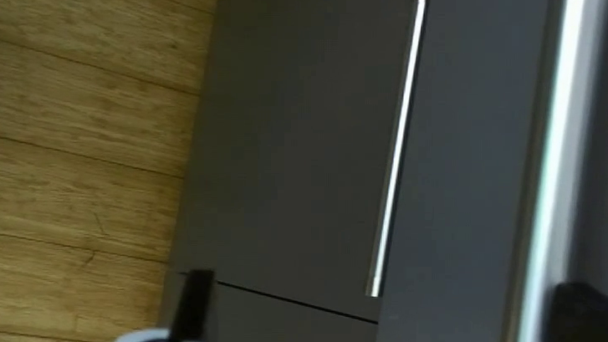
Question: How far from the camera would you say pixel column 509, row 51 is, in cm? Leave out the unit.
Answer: 25.1

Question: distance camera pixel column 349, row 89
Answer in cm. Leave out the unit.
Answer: 47.2

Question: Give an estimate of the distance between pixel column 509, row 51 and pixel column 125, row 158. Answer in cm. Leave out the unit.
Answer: 75.9

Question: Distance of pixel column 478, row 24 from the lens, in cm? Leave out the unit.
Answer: 27.7

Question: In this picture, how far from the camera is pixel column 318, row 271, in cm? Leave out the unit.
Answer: 44.1

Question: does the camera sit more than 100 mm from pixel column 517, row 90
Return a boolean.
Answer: true

